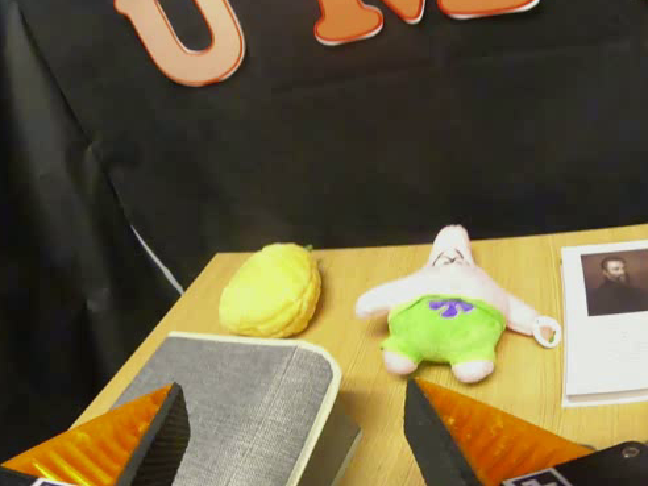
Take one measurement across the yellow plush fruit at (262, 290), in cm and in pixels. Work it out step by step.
True span ≈ 15.2 cm
Edges: (223, 290), (322, 290)
Apparent span = 322 - 223 = 99 px
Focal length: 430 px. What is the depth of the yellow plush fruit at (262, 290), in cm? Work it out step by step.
Depth = focal length · true span / apparent span = 430 · 15.2 / 99 = 66.0 cm
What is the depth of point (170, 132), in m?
0.987
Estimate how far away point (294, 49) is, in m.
0.718
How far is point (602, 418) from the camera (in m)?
0.336
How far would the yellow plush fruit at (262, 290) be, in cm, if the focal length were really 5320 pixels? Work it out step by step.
Depth = focal length · true span / apparent span = 5320 · 15.2 / 99 = 816.8 cm
